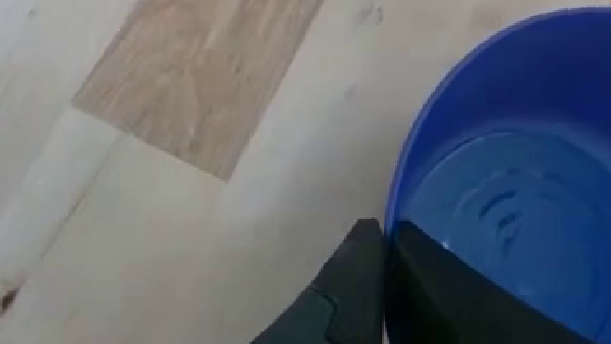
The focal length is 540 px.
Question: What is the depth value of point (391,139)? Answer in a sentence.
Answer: I'd say 15.6 cm.

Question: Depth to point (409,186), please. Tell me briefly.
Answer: 14.4 cm.

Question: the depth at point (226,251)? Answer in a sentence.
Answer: That's 14.4 cm.

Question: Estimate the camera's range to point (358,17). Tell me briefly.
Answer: 16.0 cm or so.

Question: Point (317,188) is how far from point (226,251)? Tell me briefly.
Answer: Approximately 3.0 cm.

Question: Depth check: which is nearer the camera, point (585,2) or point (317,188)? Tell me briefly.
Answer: Point (317,188).

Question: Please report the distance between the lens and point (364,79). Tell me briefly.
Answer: Roughly 15.7 cm from the viewpoint.

